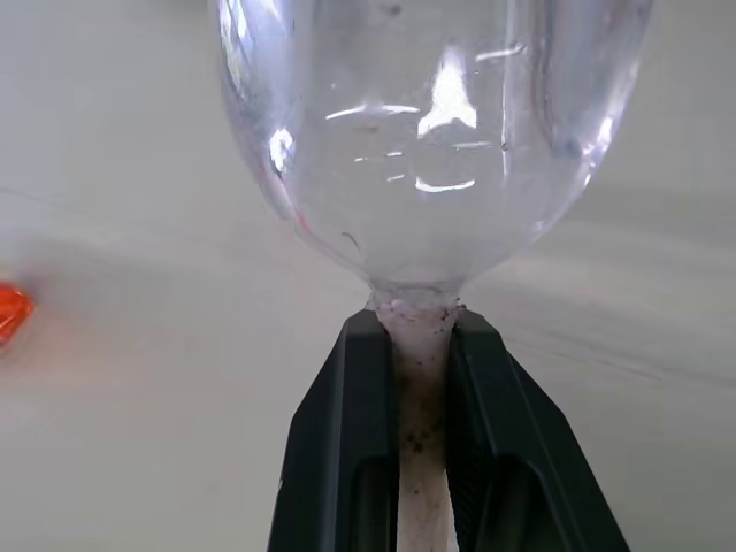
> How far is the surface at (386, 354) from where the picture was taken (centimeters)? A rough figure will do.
7 cm.
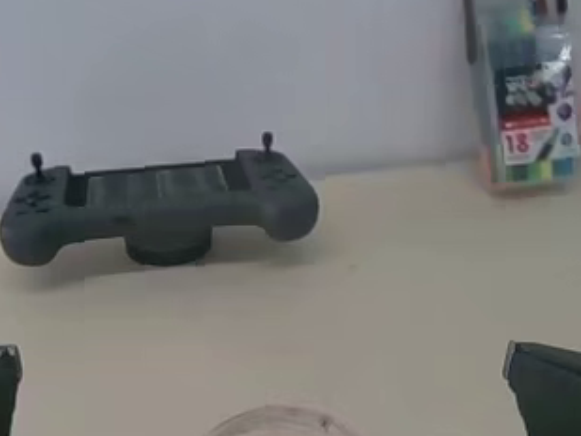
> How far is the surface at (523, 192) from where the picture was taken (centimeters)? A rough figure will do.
62 cm.
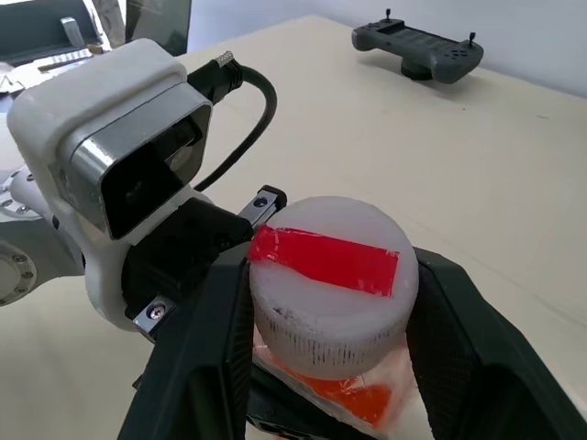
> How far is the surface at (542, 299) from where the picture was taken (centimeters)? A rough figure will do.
28 cm.
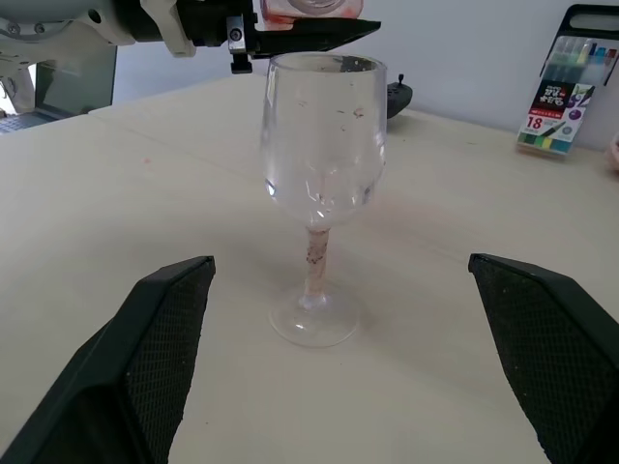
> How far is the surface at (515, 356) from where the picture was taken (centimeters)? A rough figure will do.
8 cm.
